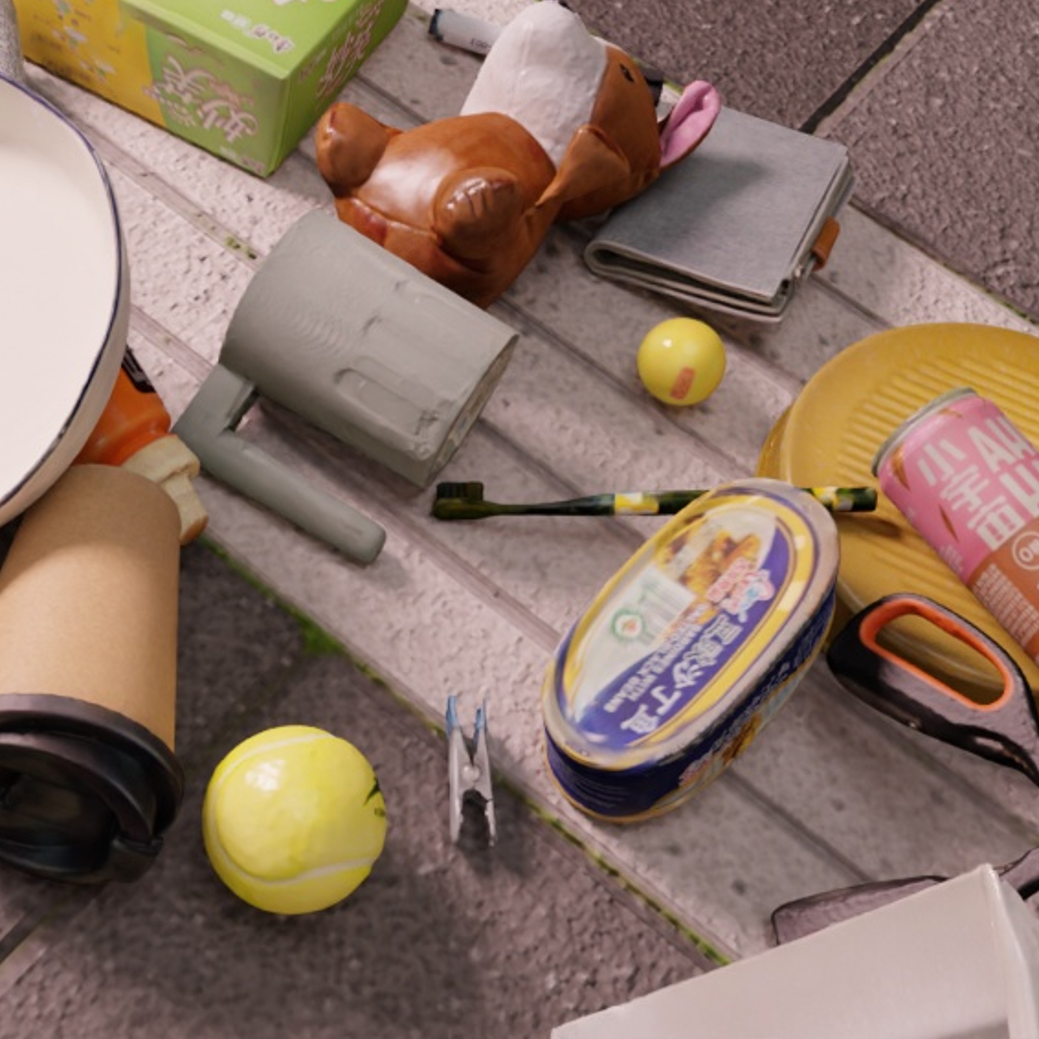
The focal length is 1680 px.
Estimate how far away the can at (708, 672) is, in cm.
65.9
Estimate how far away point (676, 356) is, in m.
0.755
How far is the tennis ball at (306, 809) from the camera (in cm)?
59.8
